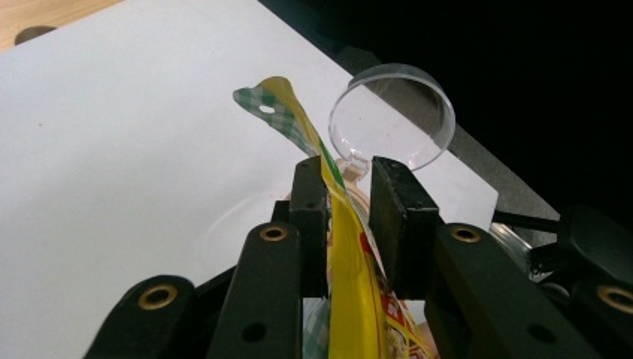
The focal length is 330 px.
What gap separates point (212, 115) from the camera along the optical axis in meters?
0.34

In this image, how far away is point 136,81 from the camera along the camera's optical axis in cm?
31.8

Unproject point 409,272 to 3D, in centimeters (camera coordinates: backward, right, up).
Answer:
(-8.2, 2.4, -2.4)

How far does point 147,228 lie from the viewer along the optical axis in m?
0.27

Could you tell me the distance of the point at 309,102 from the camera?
0.39 metres

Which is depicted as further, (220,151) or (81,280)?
(220,151)

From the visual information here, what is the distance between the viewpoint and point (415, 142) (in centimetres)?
22.4

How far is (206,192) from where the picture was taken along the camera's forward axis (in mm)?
298

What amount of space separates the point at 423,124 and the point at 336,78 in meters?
0.24

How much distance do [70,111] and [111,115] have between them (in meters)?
0.03

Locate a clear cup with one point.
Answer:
(391,112)

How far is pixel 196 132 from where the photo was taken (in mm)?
319

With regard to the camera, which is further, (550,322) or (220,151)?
(220,151)

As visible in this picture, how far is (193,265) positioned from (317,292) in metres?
0.22

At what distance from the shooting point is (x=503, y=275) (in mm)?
61

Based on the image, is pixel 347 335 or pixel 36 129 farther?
pixel 36 129

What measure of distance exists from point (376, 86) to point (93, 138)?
0.24 metres

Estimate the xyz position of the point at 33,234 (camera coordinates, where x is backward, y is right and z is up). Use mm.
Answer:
(-234, -206, -40)
